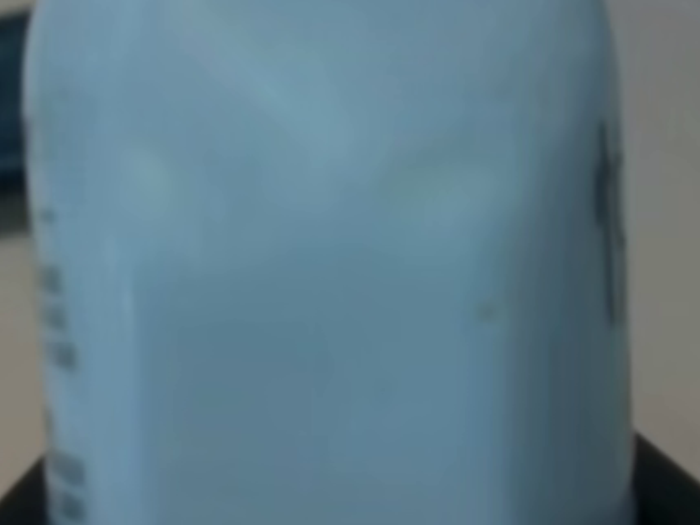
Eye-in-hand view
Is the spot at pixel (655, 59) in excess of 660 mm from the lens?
nope
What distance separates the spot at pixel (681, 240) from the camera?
Around 322 mm.
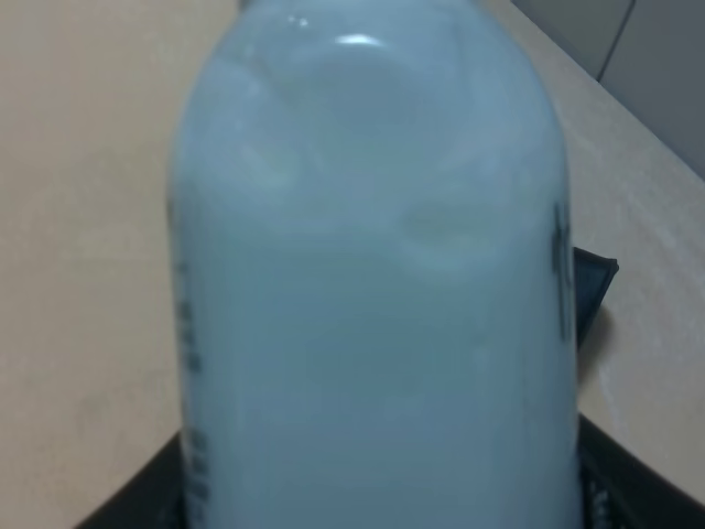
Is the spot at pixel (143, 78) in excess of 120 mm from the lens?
yep
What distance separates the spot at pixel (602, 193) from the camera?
Around 256 mm.
